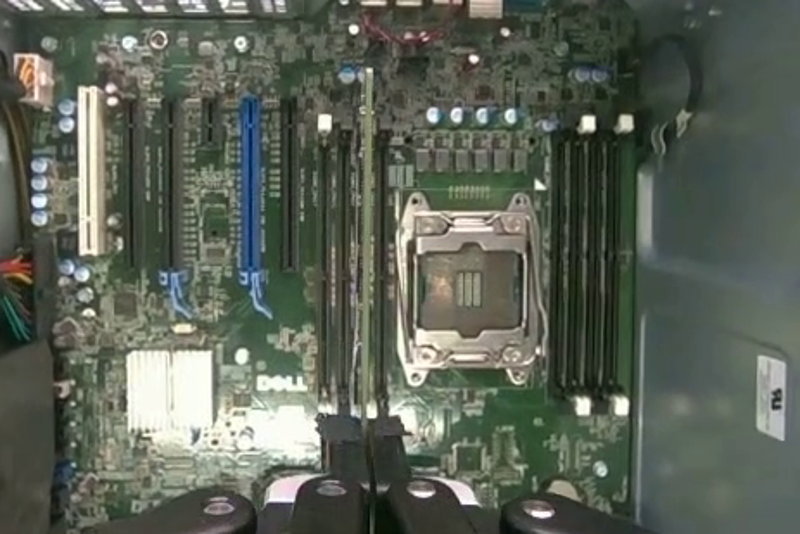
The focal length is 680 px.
> open gripper how much for the finned silver heat sink? Give it in centimeters.
Approximately 4 cm.
